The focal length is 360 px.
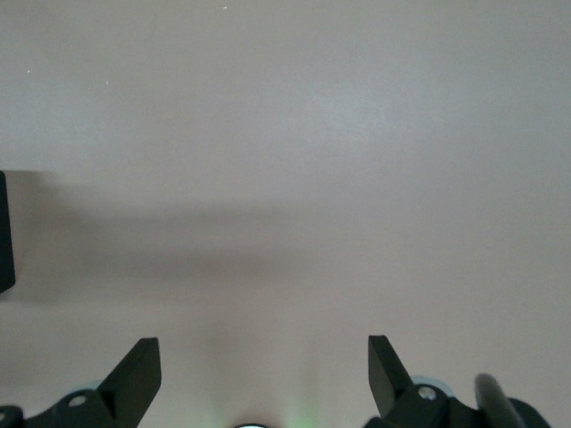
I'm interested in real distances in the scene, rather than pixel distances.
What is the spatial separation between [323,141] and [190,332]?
1.456 feet

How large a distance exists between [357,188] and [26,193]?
2.001ft

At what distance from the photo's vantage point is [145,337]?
0.696m

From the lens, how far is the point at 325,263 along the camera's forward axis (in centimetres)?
65.7

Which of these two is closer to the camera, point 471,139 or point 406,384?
point 406,384

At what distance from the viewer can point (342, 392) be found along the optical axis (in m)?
0.700

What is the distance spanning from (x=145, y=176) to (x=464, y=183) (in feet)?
1.879

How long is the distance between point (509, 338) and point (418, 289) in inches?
8.02

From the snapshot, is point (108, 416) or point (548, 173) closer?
point (108, 416)

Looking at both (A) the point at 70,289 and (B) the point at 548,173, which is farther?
(A) the point at 70,289

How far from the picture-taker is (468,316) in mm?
663

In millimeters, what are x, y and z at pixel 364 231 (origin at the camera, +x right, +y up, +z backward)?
(144, -32, -644)

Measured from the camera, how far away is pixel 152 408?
722 mm

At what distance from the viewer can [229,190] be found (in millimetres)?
641

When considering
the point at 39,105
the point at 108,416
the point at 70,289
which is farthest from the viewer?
the point at 70,289

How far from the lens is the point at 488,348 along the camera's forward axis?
672 millimetres

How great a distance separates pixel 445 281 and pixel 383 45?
43.4 cm

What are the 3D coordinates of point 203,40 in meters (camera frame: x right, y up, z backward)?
(-0.139, 0.295, -0.599)

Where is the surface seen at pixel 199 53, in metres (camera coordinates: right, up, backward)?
(-0.148, 0.275, -0.603)

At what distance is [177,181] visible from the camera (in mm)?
642

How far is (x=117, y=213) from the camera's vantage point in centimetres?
65.6

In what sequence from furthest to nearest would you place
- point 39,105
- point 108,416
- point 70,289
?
point 70,289
point 39,105
point 108,416

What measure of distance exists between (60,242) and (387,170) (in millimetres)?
623
